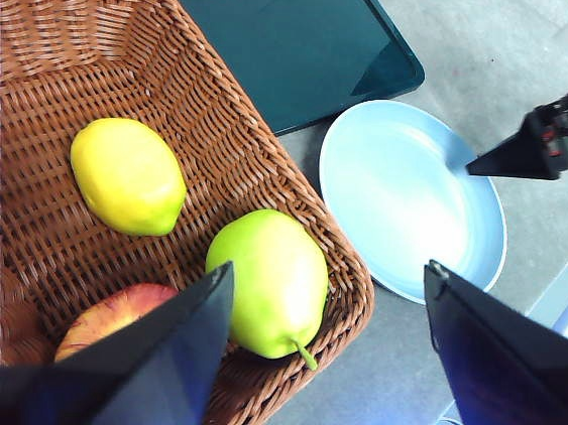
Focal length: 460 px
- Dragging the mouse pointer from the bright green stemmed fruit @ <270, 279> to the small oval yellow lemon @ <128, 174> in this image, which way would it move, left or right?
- left
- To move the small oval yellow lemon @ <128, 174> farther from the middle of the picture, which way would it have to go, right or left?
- left
